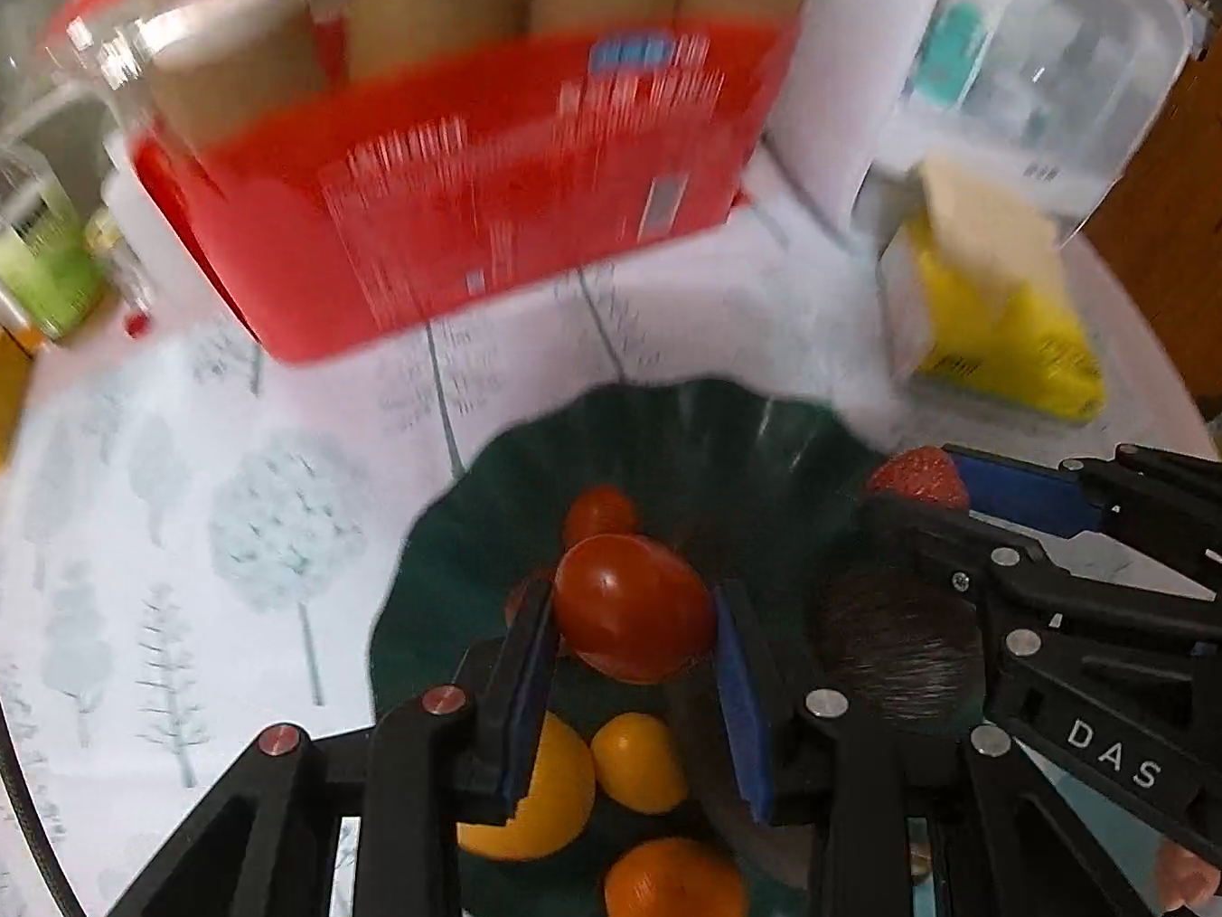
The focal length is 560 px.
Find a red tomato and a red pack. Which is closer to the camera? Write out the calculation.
Red tomato: at (631, 605), depth ~ 9.7 cm
Red pack: at (400, 87), depth ~ 13.6 cm
Compare the depths: 9.7 < 13.6
Answer: red tomato
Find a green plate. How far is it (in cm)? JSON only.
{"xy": [747, 483], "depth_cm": 22.6}
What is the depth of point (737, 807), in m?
0.138
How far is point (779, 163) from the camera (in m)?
0.354
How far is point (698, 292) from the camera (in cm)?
28.7
